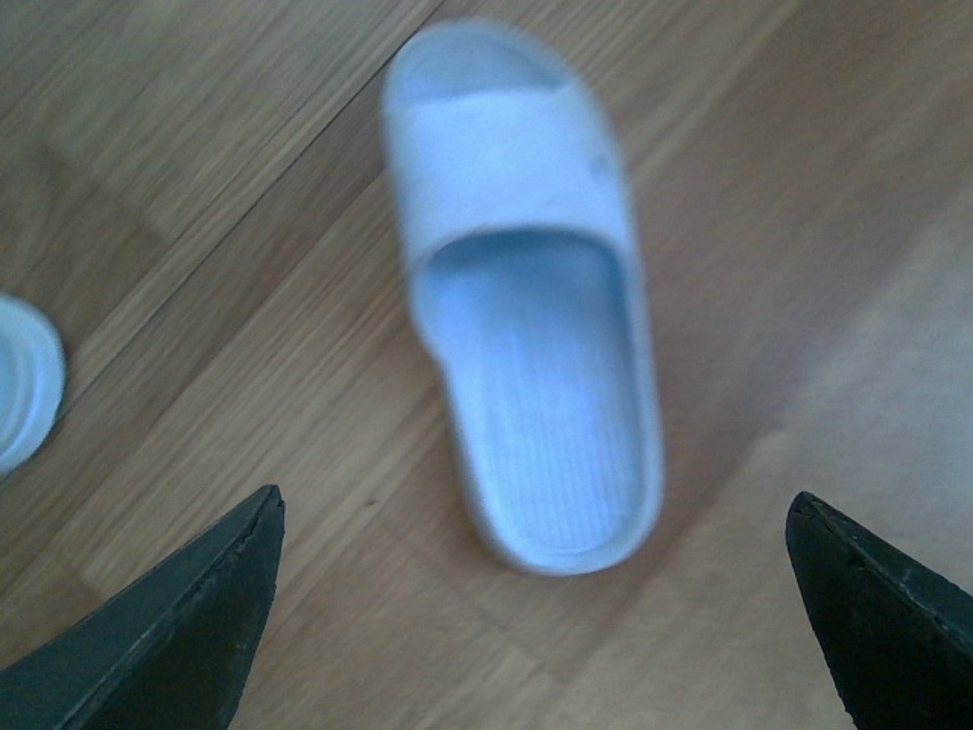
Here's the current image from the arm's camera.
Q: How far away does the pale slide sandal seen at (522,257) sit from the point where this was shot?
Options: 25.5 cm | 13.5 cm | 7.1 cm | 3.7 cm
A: 25.5 cm
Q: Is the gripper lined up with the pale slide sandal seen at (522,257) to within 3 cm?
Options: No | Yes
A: Yes
